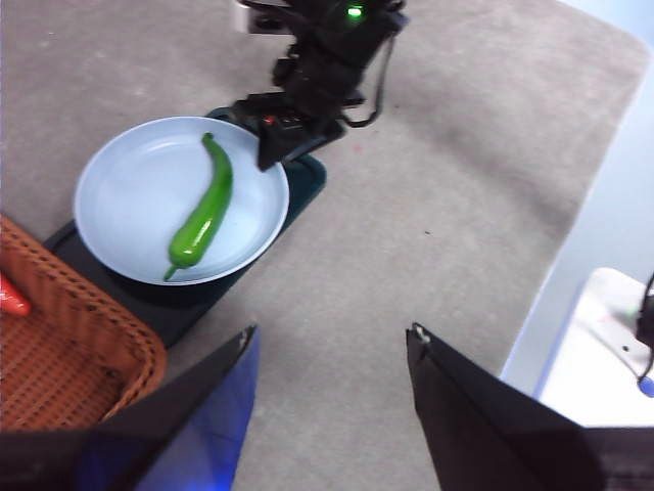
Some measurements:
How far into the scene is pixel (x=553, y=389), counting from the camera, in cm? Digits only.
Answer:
41.9
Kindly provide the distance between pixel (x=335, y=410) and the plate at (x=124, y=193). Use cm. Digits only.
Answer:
29.6
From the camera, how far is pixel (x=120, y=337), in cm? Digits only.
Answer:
35.4
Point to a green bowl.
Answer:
not visible
